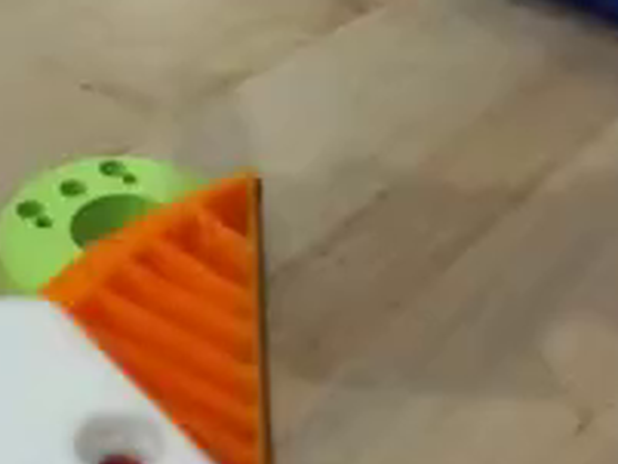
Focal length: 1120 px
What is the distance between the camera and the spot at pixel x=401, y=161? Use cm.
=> Close to 48.7 cm.
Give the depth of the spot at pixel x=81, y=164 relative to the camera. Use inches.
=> I'd estimate 16.7 in.
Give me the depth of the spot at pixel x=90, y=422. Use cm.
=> Roughly 16.3 cm from the viewpoint.
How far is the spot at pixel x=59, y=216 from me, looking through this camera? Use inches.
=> Close to 15.7 in.
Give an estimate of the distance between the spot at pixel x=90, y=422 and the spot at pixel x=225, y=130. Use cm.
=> Roughly 33.2 cm in a straight line.
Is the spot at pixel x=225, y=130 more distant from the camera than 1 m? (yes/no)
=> No
